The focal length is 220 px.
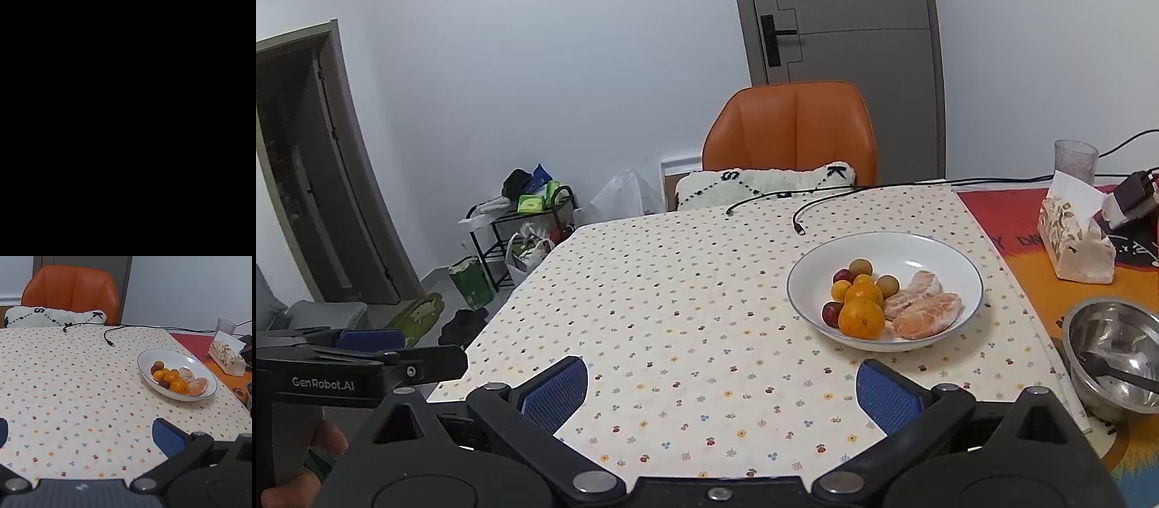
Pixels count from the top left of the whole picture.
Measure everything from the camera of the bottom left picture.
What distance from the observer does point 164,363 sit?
59.5cm

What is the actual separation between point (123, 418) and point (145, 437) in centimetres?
5.7

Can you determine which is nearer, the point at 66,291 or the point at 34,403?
the point at 34,403

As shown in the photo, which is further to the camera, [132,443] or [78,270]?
[78,270]

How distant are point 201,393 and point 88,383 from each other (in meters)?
0.26

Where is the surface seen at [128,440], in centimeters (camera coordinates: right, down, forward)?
(0.6, 9.9, 36.5)

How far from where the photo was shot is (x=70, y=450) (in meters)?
0.32

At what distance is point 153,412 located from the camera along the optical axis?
44.1 centimetres

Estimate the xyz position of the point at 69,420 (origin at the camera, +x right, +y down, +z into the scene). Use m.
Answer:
(-0.096, 0.067, 0.370)

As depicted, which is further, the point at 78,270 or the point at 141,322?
the point at 141,322

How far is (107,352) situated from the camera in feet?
1.99

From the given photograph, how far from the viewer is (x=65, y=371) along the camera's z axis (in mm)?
488

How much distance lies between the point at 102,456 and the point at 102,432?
0.05m

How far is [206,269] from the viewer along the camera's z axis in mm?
1160

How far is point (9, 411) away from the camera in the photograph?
344 mm

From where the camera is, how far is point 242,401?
55.8 centimetres

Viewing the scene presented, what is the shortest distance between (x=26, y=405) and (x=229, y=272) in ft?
3.93

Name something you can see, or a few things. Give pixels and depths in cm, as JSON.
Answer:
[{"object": "table", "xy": [36, 383], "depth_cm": 42.8}]
